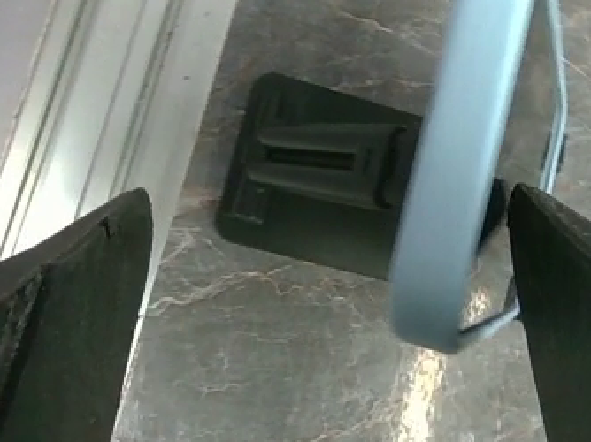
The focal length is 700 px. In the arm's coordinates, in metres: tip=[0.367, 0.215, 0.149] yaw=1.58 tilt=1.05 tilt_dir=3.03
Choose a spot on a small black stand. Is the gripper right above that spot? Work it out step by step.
Small black stand: at (322, 156)
Going straight down, the gripper lands at: (265, 217)
Offset right in the picture ≈ 0.013 m
Offset up in the picture ≈ 0.019 m
Picture right, in the arm's axes = (cos(yaw), sin(yaw)) = (cos(1.58), sin(1.58)) = (-0.009, 1.000)
Picture up, in the arm's axes = (-sin(yaw), cos(yaw)) = (-1.000, -0.009)
Move = offset right × picture right + offset up × picture up = 0.013 × (-0.009, 1.000) + 0.019 × (-1.000, -0.009) = (-0.019, 0.013) m
New position = tip + move = (0.367, 0.215) + (-0.019, 0.013) = (0.348, 0.228) m
Length of the move = √((-0.019)² + 0.013²) = 0.023 m
Lined up (within 0.02 m)? 0.023 ≥ 0.02, so no
